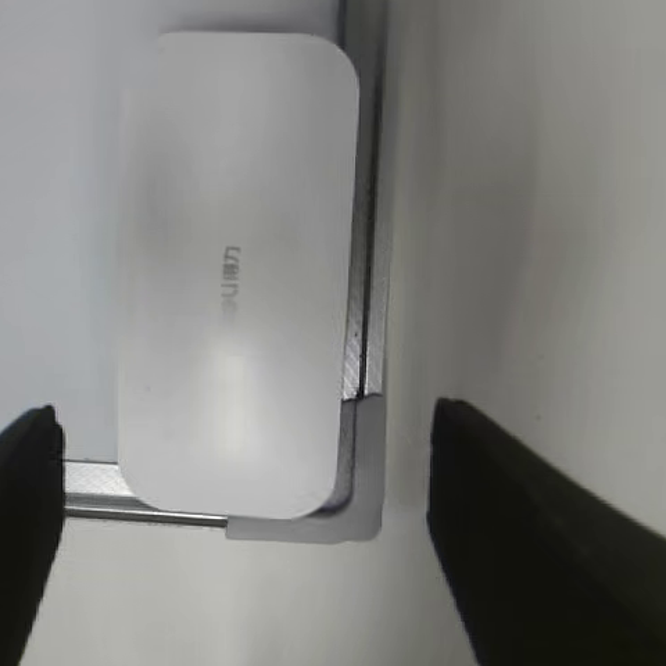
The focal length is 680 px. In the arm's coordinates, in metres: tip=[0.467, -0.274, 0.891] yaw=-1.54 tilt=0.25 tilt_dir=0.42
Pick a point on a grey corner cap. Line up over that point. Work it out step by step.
Grey corner cap: pixel (351, 479)
Spot straight below the gripper: (262, 347)
Gap right in the picture ≈ 0.028 m
Gap up in the picture ≈ -0.045 m
Picture right, in the arm's axes = (cos(yaw), sin(yaw)) = (cos(-1.54), sin(-1.54)) = (0.031, -1.000)
Picture up, in the arm's axes = (-sin(yaw), cos(yaw)) = (1.000, 0.031)
Move = gap right × picture right + gap up × picture up = 0.028 × (0.031, -1.000) + (-0.045) × (1.000, 0.031) = (-0.044, -0.029) m
New position = tip + move = (0.467, -0.274) + (-0.044, -0.029) = (0.423, -0.303) m
Distance to move = √((-0.044)² + (-0.029)²) = 0.053 m
Lined up already (within 0.02 m)? 0.053 ≥ 0.02, so no
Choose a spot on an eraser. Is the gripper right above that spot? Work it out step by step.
Eraser: pixel (235, 271)
Spot straight below the gripper: (262, 347)
Gap right in the picture ≈ -0.008 m
Gap up in the picture ≈ 0.020 m
Picture right, in the arm's axes = (cos(yaw), sin(yaw)) = (cos(-1.54), sin(-1.54)) = (0.031, -1.000)
Picture up, in the arm's axes = (-sin(yaw), cos(yaw)) = (1.000, 0.031)
Move = gap right × picture right + gap up × picture up = -0.008 × (0.031, -1.000) + 0.020 × (1.000, 0.031) = (0.020, 0.009) m
New position = tip + move = (0.467, -0.274) + (0.020, 0.009) = (0.487, -0.265) m
Distance to move = √(0.020² + 0.009²) = 0.022 m
Lined up (within 0.02 m)? 0.022 ≥ 0.02, so no
